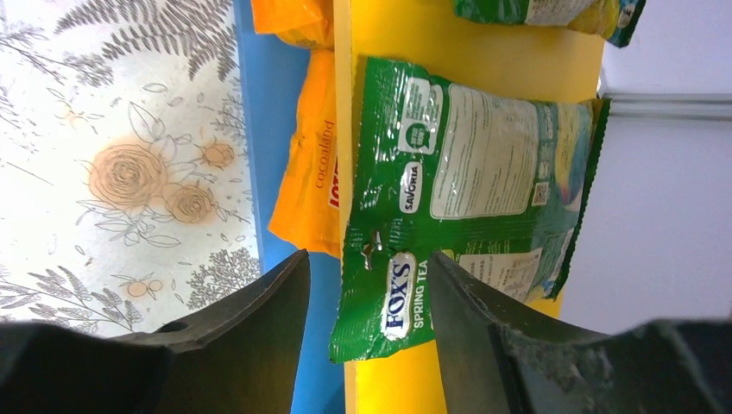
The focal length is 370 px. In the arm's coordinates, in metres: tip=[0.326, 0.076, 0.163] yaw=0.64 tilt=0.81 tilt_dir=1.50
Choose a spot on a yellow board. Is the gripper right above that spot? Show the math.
Yellow board: at (520, 62)
Going straight down, the gripper lands at: (355, 250)
Gap right in the picture ~ 0.108 m
Gap up in the picture ~ 0.079 m
Picture right, in the arm's axes = (cos(yaw), sin(yaw)) = (cos(0.64), sin(0.64)) = (0.802, 0.597)
Picture up, in the arm's axes = (-sin(yaw), cos(yaw)) = (-0.597, 0.802)
Move = gap right * picture right + gap up * picture up = 0.108 * (0.802, 0.597) + 0.079 * (-0.597, 0.802) = (0.039, 0.128) m
New position = tip + move = (0.326, 0.076) + (0.039, 0.128) = (0.365, 0.204) m
Length of the move = sqrt(0.039**2 + 0.128**2) = 0.134 m
Lined up (within 0.02 m)? 0.134 >= 0.02, so no
